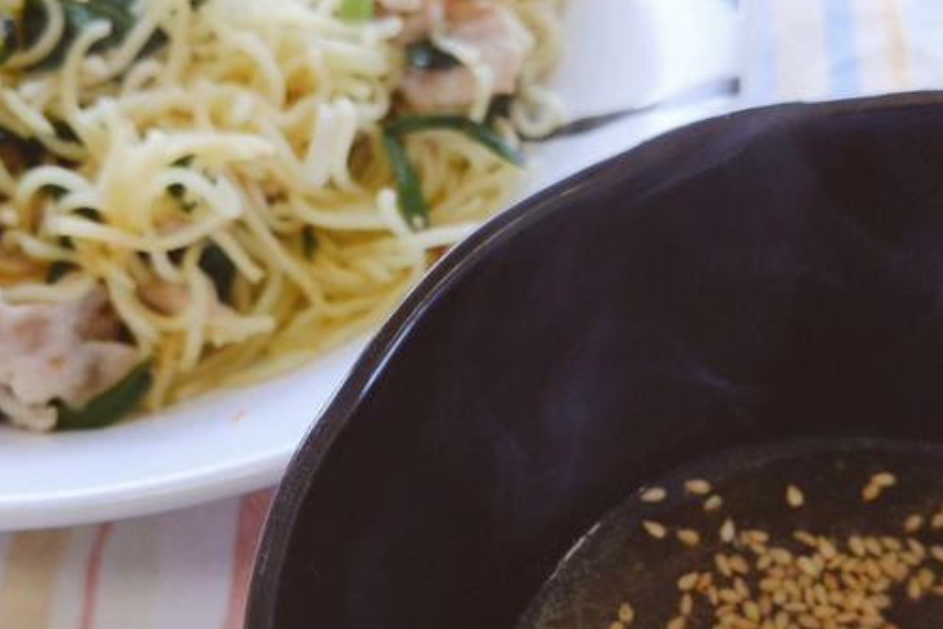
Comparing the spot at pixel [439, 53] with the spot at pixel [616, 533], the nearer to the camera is the spot at pixel [616, 533].
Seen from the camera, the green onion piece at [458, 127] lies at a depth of 35.0 cm.
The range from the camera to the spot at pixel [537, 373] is 27.0 cm.
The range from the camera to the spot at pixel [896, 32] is 36.3 cm.
